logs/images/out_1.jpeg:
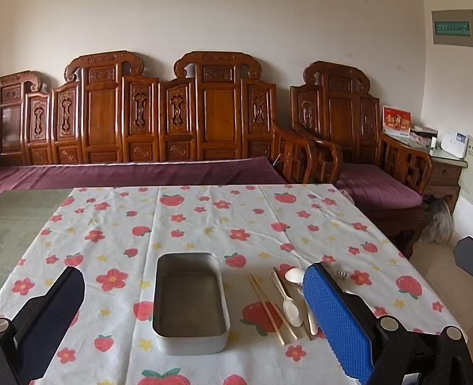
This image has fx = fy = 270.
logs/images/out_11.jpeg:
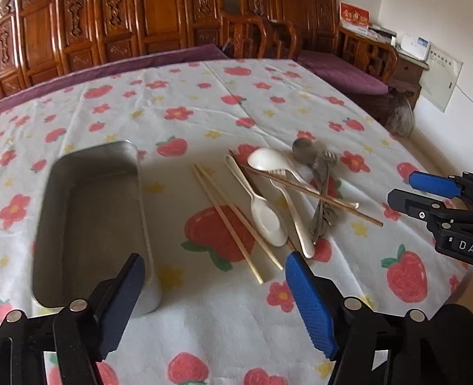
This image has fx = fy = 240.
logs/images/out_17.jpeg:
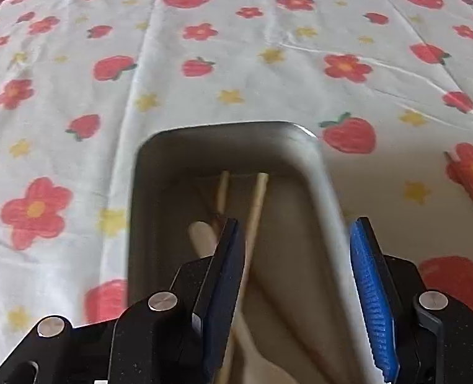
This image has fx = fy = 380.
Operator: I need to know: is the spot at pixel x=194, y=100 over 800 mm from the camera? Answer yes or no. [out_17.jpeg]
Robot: no
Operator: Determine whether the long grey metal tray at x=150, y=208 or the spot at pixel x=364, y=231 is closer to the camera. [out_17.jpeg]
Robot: the spot at pixel x=364, y=231
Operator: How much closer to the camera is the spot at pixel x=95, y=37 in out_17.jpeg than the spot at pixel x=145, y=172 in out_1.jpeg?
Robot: 902 mm
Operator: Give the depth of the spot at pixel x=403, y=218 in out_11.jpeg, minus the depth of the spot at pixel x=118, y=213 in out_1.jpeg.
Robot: -446 mm
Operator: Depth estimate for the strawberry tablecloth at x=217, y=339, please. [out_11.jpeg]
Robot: approx. 189 mm
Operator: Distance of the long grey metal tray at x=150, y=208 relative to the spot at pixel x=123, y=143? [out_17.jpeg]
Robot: approx. 92 mm
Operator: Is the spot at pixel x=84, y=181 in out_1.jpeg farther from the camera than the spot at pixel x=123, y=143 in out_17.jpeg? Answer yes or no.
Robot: yes
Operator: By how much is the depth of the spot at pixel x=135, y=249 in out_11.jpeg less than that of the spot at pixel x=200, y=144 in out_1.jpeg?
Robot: 1315 mm
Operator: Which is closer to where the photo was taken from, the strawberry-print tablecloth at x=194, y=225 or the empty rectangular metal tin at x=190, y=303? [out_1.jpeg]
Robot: the empty rectangular metal tin
